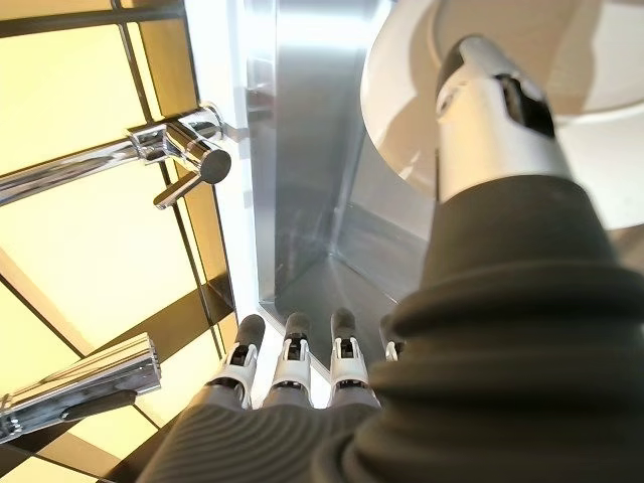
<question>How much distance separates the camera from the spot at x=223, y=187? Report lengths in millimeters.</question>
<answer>approx. 481 mm</answer>
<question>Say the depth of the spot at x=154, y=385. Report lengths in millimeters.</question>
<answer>approx. 224 mm</answer>
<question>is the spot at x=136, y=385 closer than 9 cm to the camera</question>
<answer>no</answer>
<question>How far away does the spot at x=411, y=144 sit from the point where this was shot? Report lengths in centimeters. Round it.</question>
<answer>approx. 18 cm</answer>
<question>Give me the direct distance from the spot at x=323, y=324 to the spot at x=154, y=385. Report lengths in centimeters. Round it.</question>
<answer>approx. 43 cm</answer>
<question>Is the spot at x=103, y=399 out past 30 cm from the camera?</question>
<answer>no</answer>
